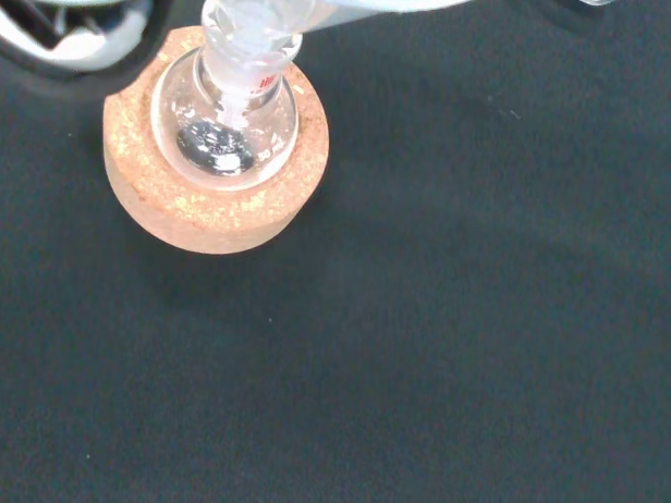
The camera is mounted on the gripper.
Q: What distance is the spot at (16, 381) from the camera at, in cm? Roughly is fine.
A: 22
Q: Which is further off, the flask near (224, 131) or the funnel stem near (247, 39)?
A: flask
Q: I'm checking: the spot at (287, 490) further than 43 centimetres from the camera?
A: no
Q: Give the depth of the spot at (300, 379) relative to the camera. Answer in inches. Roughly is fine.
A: 10
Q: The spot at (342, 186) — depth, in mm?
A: 275
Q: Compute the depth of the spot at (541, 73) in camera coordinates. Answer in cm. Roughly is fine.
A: 33
